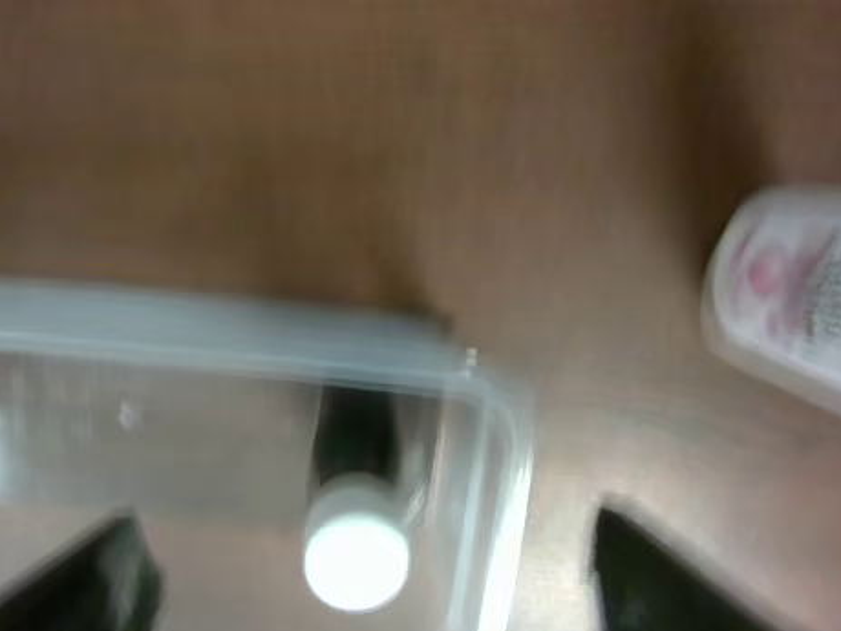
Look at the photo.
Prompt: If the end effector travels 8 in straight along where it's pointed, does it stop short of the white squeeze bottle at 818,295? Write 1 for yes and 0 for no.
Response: 0

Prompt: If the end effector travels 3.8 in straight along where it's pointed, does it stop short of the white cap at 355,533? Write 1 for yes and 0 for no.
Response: 0

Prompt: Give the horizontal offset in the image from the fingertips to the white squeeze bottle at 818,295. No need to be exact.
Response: Best guess: 15 cm to the right.

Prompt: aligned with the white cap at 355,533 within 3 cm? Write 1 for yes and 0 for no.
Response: 0

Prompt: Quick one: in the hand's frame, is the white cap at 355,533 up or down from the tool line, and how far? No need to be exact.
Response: You'd move 5 cm down.

